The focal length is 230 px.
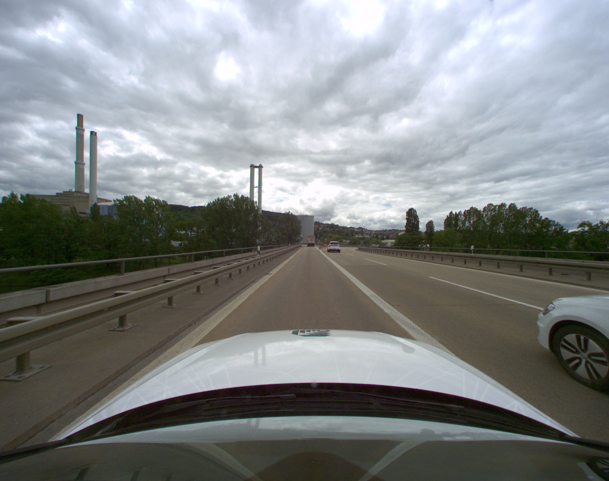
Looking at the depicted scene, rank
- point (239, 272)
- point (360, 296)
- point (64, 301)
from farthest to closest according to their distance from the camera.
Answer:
point (239, 272) → point (360, 296) → point (64, 301)

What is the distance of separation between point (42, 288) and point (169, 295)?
1714 millimetres

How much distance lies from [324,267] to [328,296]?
777 cm

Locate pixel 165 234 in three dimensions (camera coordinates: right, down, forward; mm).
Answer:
(-43033, -1911, 73091)

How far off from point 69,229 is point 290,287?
90.9m

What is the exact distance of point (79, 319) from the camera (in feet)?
9.62

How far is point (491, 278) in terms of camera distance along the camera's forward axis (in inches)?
372

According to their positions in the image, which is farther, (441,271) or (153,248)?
(153,248)

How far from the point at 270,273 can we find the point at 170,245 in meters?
77.3

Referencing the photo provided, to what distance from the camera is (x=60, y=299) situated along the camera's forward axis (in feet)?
12.7

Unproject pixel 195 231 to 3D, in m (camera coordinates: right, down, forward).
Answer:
(-34.04, -2.84, 73.66)

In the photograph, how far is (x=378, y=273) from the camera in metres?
11.3

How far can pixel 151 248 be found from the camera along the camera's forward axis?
75.6 meters

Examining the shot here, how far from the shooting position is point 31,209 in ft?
221

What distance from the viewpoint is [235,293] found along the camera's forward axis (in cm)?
694

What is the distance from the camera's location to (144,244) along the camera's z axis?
7181 cm

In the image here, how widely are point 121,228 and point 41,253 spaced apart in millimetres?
23501

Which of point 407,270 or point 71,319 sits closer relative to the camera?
point 71,319

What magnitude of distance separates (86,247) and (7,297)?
91632mm

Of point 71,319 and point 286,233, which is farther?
point 286,233

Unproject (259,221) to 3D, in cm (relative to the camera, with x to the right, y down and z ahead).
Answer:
(-1526, -621, 7946)

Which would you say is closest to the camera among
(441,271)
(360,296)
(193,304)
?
(193,304)

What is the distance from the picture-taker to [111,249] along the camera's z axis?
7052cm
